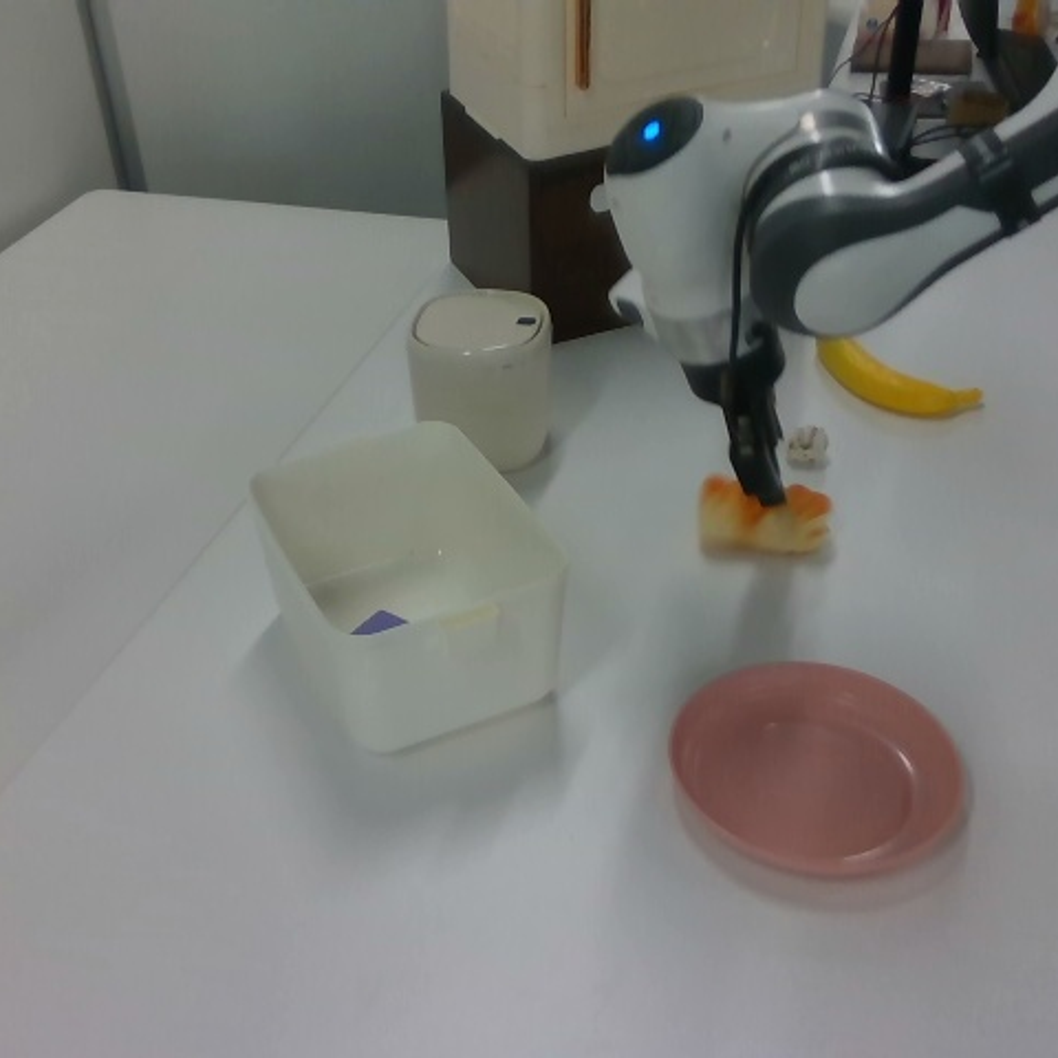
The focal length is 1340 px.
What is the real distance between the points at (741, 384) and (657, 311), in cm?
9.1
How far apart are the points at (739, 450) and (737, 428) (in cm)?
2.1
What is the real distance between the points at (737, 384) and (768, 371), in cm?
2.5
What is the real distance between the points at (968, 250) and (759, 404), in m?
0.25
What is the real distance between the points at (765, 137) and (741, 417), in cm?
23.0
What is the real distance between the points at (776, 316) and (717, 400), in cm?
17.0
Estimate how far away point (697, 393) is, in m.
1.02
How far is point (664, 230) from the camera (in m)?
0.87
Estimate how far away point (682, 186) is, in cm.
85.1
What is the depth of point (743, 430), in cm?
101.4
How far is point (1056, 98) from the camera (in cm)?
75.5
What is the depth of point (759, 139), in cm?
85.3
